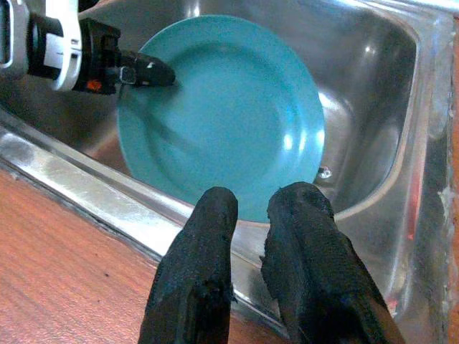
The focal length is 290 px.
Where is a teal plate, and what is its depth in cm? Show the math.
Position in the image: (237, 125)
Opposite edges: (140, 87), (322, 144)
Size in pixels = √((322 - 140)² + (144 - 87)²) = 191 px
Real size ≈ 19.9 cm
Depth = focal length × real size / size in pixels = 290 × 19.9 / 191 = 30.2 cm
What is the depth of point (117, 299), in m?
0.13
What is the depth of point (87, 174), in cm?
17.0
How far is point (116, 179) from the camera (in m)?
0.17
